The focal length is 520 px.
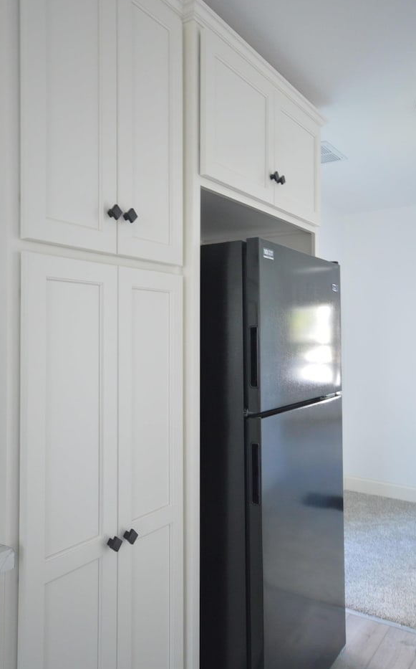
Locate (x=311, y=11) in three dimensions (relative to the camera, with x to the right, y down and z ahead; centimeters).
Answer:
(34, -108, 174)

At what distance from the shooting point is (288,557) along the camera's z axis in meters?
1.76

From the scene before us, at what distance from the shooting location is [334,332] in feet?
7.13

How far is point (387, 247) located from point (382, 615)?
3034 mm

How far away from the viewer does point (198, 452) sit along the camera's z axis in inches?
64.2

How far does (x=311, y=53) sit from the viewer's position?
2000 millimetres

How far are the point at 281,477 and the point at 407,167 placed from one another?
8.29ft

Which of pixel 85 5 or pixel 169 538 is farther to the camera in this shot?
pixel 169 538

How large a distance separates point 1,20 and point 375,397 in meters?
4.25

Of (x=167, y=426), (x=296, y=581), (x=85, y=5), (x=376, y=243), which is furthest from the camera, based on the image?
(x=376, y=243)

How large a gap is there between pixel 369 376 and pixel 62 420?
394cm

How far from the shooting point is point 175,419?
1.56 meters

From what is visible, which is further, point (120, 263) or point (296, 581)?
point (296, 581)

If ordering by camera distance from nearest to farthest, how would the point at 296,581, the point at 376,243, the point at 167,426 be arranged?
the point at 167,426 < the point at 296,581 < the point at 376,243

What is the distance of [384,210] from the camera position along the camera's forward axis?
4.63 m

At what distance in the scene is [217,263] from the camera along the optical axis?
67.5 inches

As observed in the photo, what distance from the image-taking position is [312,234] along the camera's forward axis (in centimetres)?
240

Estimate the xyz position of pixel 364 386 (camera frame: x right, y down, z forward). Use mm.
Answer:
(1407, 471, 4725)

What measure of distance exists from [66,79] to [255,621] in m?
1.60

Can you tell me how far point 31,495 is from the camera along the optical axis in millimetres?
1118

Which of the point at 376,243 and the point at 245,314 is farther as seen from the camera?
the point at 376,243

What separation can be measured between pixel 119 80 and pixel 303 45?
3.05 feet

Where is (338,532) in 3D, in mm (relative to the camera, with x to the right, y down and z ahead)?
(534, 810, 2152)
